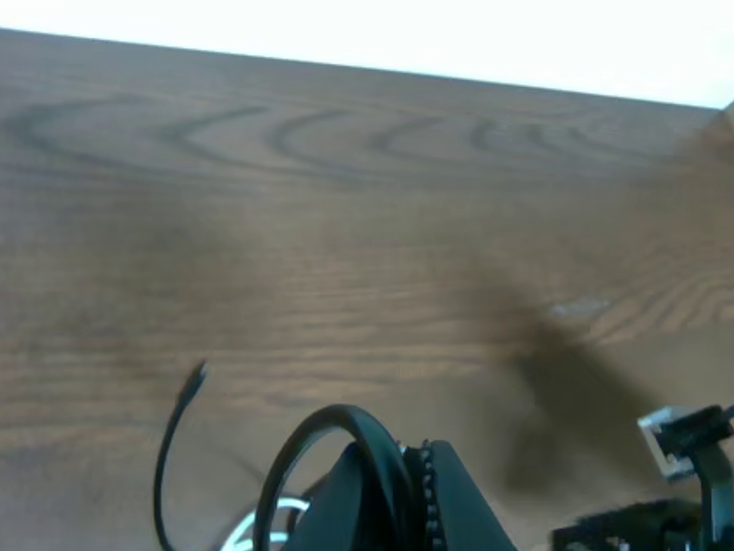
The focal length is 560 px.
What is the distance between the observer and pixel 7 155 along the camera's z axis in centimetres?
43.3

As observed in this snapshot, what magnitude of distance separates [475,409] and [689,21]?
1.948 feet

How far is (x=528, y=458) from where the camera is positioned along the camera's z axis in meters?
0.493

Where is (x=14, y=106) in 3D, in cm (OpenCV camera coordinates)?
(-27.3, -13.1, 45.0)

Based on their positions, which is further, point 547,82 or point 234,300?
point 547,82

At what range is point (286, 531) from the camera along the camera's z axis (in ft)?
1.282

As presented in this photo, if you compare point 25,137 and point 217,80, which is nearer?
point 25,137

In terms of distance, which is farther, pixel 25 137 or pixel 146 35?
pixel 146 35

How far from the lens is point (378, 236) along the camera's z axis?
21.02 inches

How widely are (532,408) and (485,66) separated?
0.417 meters

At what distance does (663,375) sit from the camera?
602mm

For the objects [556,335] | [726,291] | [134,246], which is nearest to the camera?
[134,246]

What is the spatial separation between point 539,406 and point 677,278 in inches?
12.16

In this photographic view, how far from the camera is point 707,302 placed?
2.262ft

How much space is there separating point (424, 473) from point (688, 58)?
2.944 feet

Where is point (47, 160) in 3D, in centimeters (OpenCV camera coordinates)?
(-24.3, -8.8, 44.2)

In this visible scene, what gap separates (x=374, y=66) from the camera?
63.4 centimetres

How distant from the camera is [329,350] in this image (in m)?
0.465

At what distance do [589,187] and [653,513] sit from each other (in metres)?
0.454

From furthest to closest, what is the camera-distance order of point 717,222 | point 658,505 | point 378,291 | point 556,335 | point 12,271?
point 717,222 > point 556,335 > point 378,291 > point 12,271 > point 658,505

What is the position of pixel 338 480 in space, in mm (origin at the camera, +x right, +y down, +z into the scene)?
(-4, 28, 78)

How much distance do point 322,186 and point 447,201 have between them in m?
0.138

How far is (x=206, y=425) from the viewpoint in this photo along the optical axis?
1.326ft
